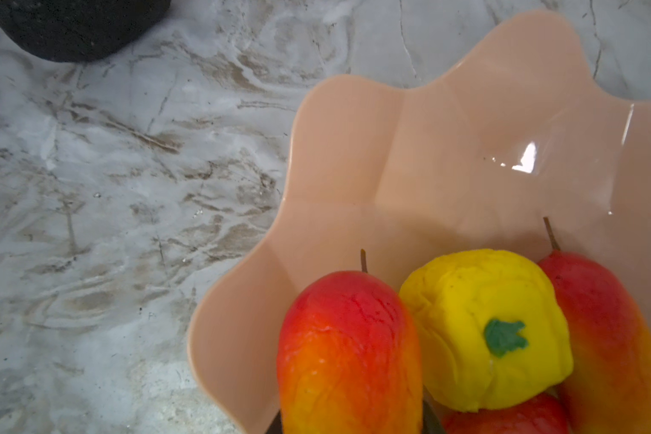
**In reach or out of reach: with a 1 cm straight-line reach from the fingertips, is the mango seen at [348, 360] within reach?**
No

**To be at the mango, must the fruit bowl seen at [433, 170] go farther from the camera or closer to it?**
closer

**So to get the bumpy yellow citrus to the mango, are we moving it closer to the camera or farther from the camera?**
closer

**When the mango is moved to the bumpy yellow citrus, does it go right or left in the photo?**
right

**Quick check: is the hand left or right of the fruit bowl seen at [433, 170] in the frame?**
left

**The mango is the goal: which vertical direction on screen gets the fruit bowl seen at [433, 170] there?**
down

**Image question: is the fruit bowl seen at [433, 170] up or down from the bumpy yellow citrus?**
up

